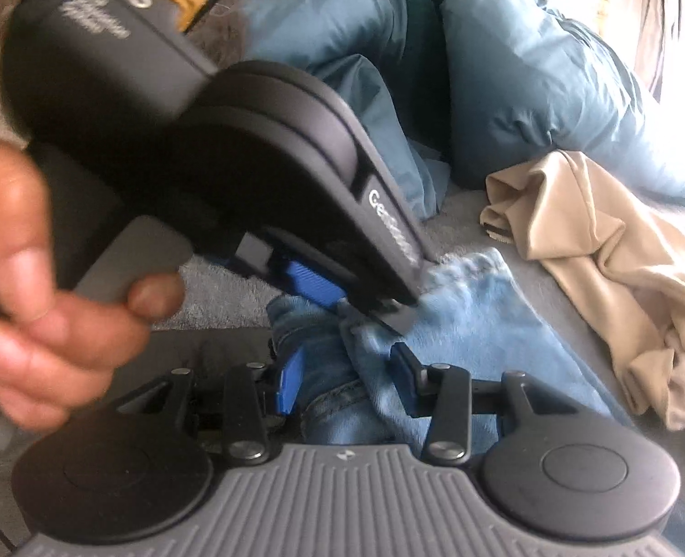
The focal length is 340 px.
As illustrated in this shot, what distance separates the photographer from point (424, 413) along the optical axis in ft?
0.32

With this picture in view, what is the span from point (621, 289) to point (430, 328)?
0.737ft

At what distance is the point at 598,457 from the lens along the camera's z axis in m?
0.04

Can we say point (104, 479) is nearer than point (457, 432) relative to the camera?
Yes

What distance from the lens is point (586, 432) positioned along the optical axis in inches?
2.09

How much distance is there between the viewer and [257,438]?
0.202ft

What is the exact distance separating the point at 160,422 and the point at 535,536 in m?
0.07

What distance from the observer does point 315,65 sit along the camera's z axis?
0.28m

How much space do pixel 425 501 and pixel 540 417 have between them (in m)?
0.04

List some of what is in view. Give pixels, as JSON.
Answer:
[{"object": "jeans", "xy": [477, 317]}]

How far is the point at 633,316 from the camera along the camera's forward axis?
21.8cm

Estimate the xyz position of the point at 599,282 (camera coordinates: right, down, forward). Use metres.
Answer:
(0.228, 0.003, 0.240)

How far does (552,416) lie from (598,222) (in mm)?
311

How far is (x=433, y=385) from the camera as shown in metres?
0.10

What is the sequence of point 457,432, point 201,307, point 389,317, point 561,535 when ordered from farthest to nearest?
point 201,307 > point 389,317 > point 457,432 > point 561,535

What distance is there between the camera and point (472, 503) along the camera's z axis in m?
0.04

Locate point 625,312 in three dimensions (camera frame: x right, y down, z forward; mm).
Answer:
(250, 29, 224)

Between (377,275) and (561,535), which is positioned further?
(377,275)
